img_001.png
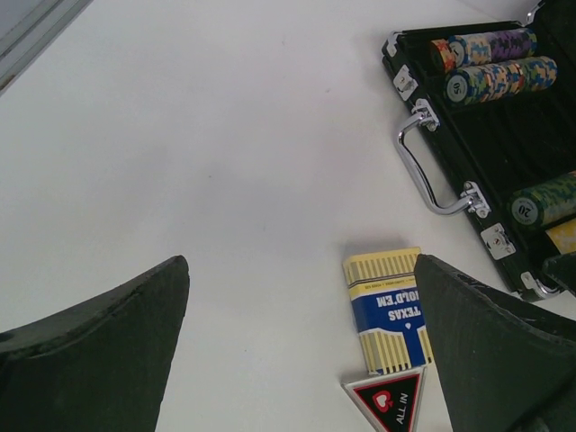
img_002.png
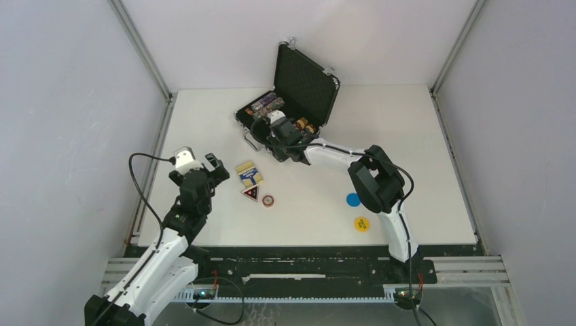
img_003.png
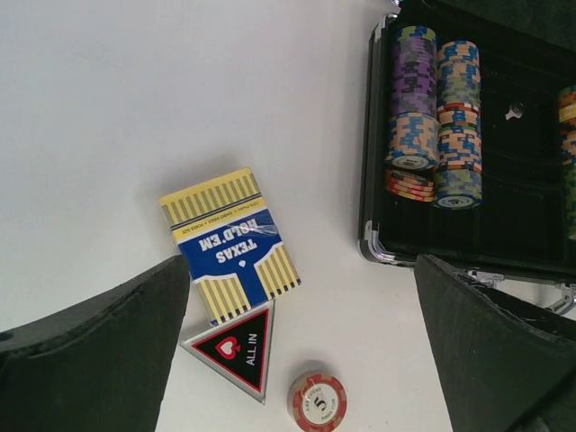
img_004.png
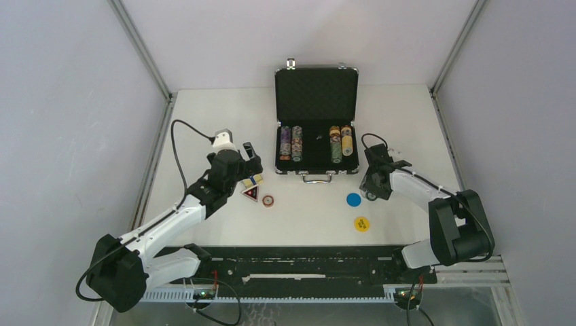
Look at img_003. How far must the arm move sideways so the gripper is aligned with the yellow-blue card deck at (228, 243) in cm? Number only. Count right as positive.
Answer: -5.1
